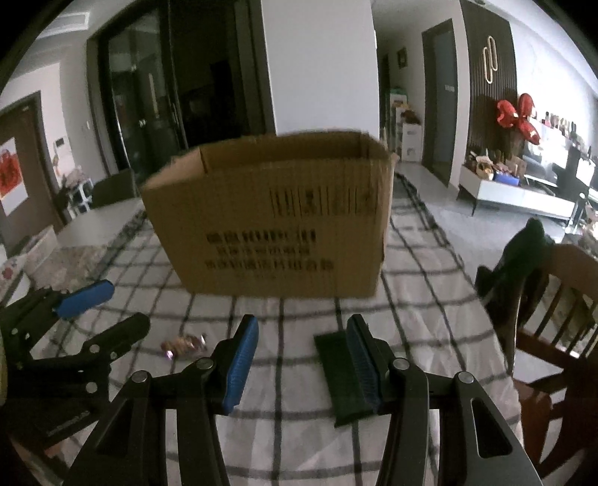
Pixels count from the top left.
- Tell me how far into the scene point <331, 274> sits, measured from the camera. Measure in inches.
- 8.6 in
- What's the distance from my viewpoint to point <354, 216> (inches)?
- 6.8 in
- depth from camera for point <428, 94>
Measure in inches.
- 86.4 in
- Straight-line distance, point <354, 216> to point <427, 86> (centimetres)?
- 341.6 cm
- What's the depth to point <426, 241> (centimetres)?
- 30.5 cm
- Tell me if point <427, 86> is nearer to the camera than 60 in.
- no
